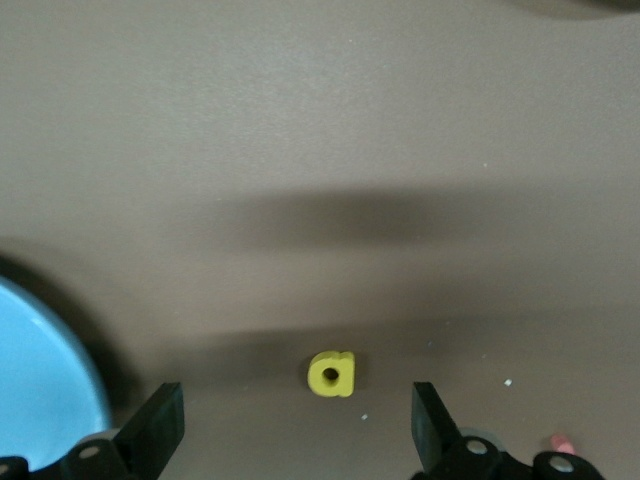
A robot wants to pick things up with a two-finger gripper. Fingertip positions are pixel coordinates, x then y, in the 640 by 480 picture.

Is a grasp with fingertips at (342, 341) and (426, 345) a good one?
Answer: No

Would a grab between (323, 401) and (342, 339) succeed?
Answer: Yes

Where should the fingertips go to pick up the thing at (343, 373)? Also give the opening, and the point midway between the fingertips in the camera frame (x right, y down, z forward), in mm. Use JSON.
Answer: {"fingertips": [[289, 371], [372, 373]], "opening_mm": 47, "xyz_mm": [5, 72, 219]}

